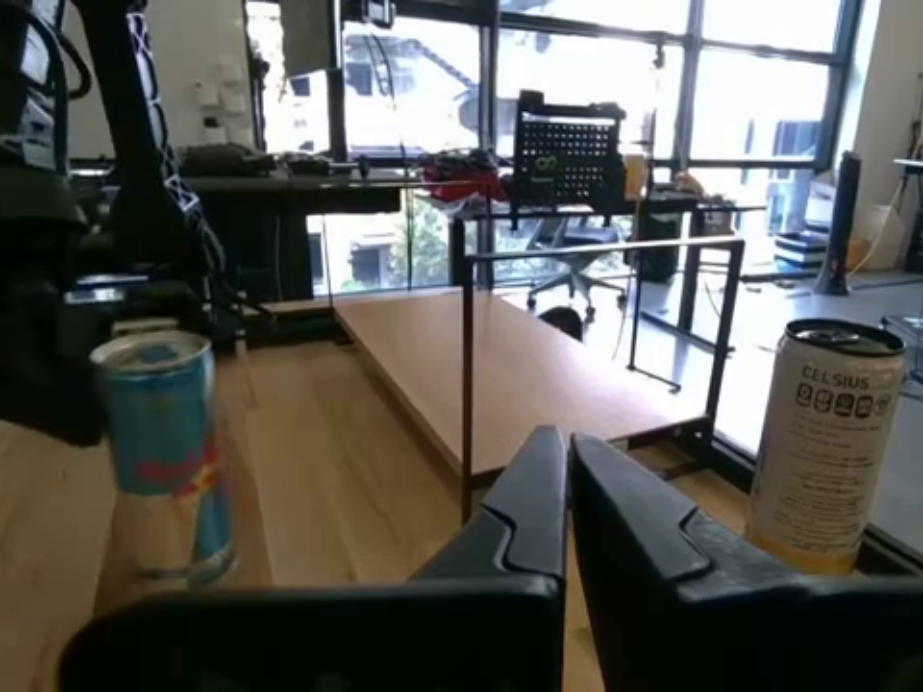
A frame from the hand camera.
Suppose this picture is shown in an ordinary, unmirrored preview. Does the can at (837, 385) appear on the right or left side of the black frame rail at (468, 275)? Right.
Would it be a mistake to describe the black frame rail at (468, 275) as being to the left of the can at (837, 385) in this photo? No.
